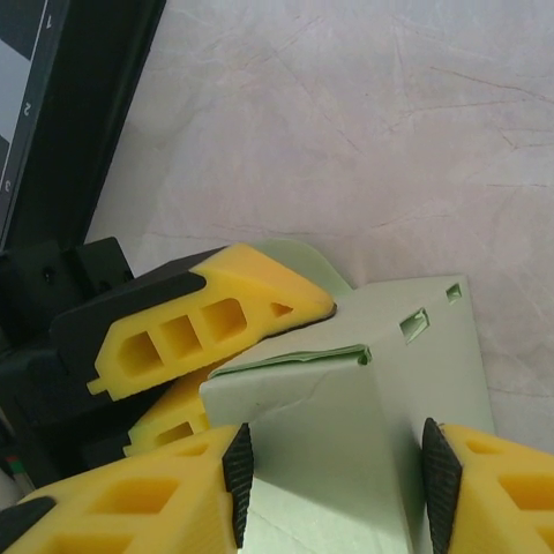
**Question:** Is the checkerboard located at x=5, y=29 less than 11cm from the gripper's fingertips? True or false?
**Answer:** False

